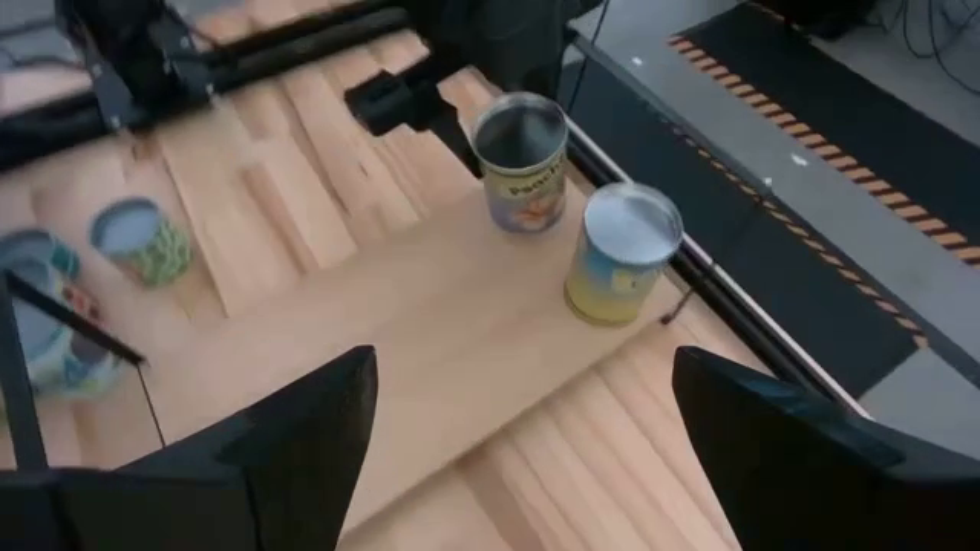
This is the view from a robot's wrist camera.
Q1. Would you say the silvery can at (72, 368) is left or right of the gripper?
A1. Left

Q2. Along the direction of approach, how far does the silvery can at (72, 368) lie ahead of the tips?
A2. 9.4 inches

